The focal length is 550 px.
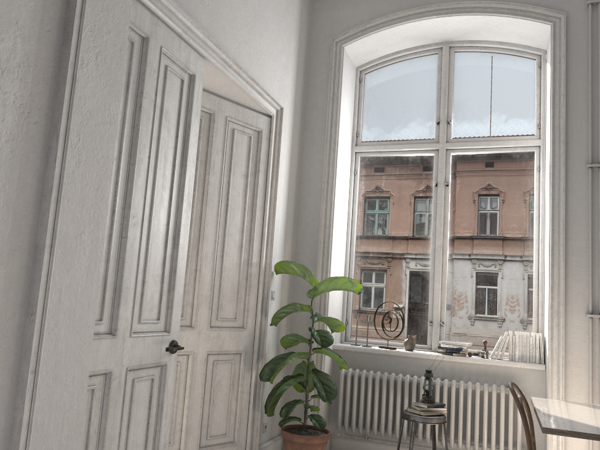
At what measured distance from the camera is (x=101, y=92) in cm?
260

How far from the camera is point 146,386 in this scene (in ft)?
9.92

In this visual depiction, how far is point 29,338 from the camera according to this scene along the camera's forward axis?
2.17m

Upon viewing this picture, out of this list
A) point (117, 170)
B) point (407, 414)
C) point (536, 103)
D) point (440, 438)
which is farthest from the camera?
point (536, 103)

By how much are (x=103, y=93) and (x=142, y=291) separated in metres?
1.06

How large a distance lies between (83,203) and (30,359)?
72 cm

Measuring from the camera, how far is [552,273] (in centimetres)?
428

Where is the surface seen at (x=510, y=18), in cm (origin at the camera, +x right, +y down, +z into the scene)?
(181, -178, 473)

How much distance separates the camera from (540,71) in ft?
16.5

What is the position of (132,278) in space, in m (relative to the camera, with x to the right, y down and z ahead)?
(-0.88, 0.28, 2.86)

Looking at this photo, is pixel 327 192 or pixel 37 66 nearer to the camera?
pixel 37 66

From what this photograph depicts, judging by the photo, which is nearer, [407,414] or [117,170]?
[117,170]

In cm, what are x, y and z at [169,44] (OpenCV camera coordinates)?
(-75, -104, 316)

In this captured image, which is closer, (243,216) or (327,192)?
(243,216)

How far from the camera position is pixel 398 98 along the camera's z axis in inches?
216

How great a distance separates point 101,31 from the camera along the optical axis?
259cm

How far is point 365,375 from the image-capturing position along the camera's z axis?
15.6 feet

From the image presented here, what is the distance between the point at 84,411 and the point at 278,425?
254 cm

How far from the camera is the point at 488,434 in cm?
451

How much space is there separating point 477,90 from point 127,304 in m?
3.91

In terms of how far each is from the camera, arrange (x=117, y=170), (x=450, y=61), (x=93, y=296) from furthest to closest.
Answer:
(x=450, y=61) > (x=117, y=170) > (x=93, y=296)

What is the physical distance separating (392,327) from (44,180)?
365 centimetres

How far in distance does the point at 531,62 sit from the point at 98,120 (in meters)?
4.12
